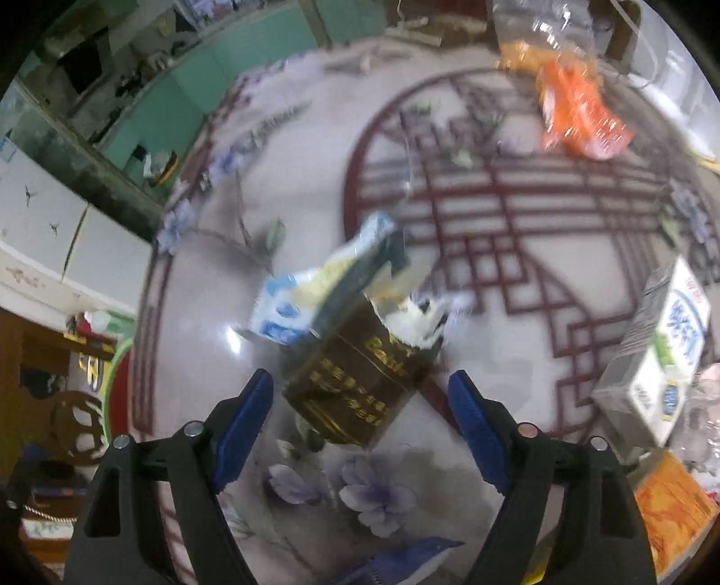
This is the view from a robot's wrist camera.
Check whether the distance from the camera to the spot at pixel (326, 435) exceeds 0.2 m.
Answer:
No.
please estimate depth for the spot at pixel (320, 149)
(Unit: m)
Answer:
0.218 m.
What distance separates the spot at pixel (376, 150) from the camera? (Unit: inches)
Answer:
7.9 in.
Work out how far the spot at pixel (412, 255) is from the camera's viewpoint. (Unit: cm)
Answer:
16.5 cm.
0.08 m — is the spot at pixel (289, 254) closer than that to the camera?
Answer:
No.
